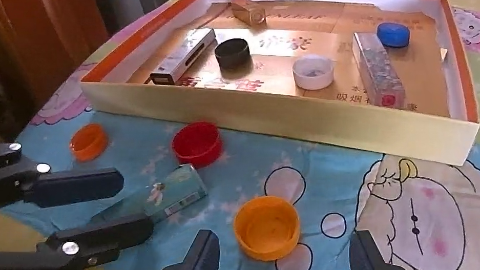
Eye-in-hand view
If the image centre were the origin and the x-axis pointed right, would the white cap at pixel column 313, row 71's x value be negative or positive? positive
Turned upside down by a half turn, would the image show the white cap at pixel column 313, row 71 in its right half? no
